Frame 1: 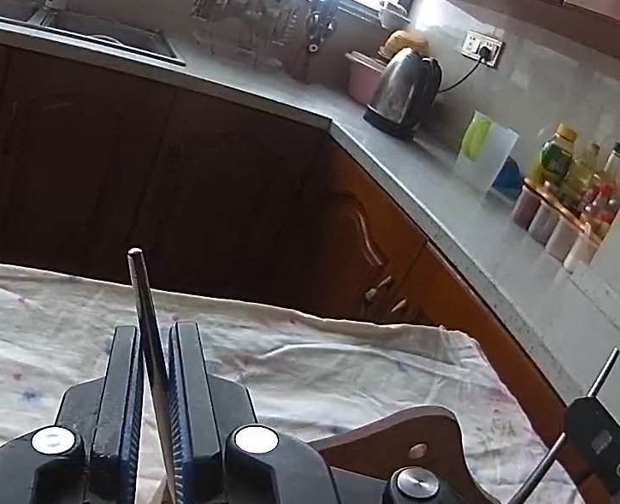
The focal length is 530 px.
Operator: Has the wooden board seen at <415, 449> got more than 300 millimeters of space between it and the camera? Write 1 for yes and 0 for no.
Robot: 0
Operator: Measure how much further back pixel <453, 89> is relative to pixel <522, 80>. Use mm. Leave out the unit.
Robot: 234
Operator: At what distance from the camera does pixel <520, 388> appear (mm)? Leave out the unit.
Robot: 646
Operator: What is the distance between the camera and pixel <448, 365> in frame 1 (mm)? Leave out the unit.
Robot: 559
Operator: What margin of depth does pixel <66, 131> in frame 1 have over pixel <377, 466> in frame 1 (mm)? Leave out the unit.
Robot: 832
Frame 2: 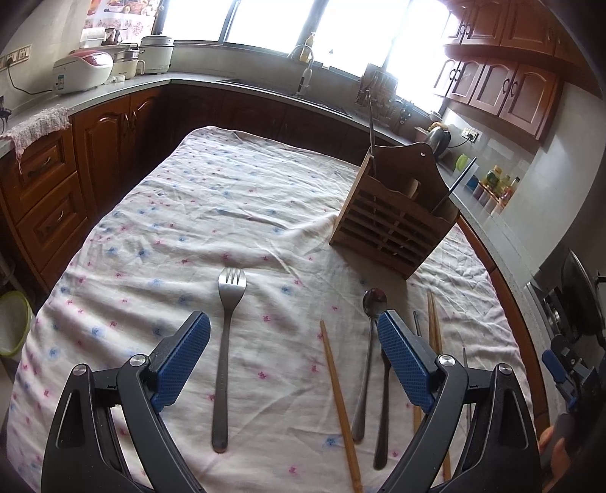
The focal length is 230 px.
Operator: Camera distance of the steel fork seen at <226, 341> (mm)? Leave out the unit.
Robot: 193
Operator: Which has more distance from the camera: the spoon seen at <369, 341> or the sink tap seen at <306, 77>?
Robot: sink tap
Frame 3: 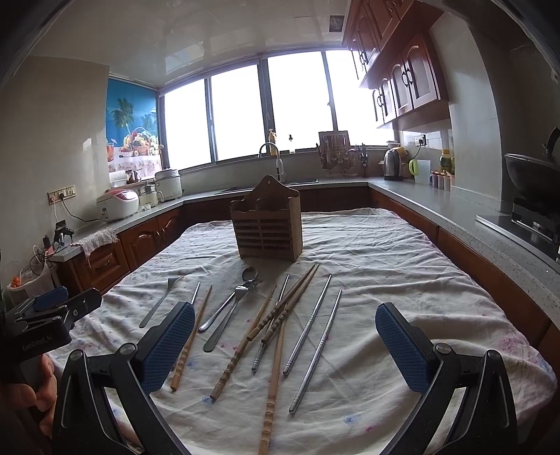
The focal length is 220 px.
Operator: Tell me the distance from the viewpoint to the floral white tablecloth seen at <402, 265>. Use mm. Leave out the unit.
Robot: 384
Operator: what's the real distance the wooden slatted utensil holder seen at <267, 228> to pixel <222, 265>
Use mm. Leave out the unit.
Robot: 141
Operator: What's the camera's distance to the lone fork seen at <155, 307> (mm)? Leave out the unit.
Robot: 335
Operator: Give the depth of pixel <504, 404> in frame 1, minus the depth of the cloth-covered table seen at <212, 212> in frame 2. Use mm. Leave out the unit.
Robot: 239
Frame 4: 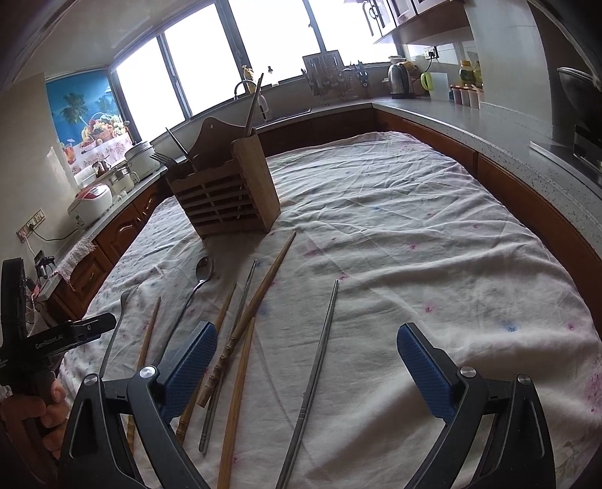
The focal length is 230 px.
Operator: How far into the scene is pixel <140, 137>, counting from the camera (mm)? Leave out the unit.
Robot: 1739
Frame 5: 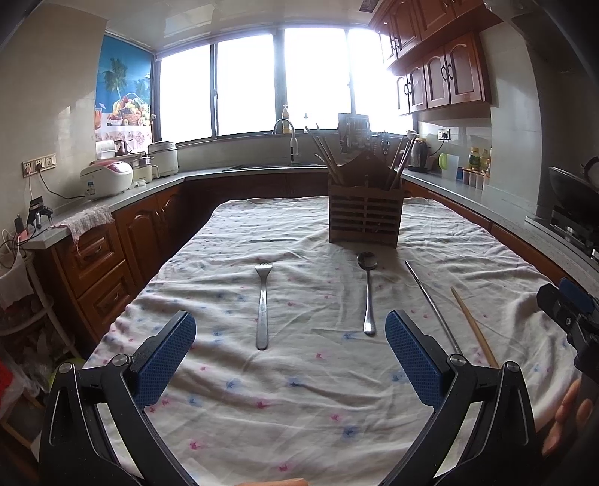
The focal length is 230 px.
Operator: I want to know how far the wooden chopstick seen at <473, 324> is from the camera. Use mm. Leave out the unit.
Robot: 210
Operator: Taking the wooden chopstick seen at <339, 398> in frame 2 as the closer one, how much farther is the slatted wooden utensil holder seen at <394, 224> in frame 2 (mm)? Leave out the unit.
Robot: 110
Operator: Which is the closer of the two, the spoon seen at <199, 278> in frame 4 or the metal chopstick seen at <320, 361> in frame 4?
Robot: metal chopstick
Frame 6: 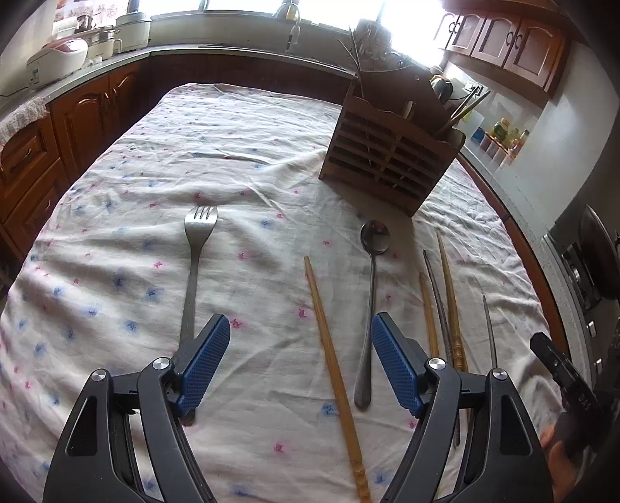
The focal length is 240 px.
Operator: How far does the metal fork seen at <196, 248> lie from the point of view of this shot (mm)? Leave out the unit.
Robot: 181
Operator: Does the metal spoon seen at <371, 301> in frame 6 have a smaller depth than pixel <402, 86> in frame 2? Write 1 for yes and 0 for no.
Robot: 1
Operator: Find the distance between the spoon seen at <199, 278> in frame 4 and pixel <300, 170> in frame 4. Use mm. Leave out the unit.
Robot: 328
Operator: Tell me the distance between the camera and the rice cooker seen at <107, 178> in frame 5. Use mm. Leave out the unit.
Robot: 965
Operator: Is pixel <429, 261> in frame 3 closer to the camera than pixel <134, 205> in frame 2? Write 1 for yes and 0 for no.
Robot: 0
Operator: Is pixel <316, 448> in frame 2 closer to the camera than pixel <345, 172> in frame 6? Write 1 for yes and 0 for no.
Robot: 1
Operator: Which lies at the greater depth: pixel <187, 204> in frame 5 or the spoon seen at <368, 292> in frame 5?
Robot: pixel <187, 204> in frame 5
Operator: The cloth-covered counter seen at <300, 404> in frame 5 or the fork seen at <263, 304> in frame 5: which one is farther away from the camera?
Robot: fork
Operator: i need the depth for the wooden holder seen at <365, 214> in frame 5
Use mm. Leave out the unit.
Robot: 426
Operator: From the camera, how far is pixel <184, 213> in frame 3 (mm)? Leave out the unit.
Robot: 1643
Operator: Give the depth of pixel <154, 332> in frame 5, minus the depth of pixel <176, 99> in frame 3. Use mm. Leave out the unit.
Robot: -1770
